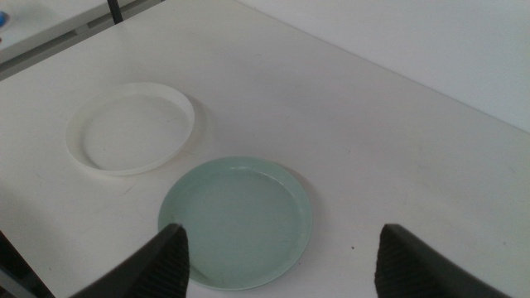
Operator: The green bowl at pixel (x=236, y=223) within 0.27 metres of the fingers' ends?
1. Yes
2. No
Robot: 2. No
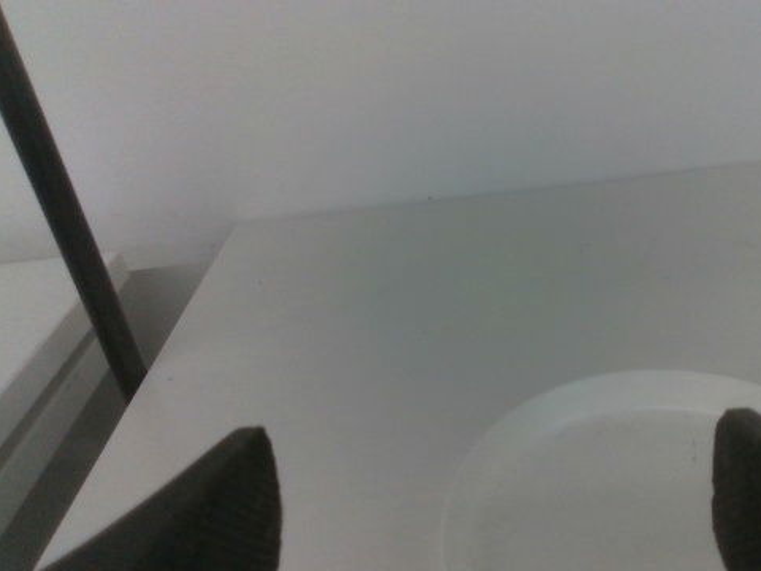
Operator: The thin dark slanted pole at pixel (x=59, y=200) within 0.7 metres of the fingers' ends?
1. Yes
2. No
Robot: 1. Yes
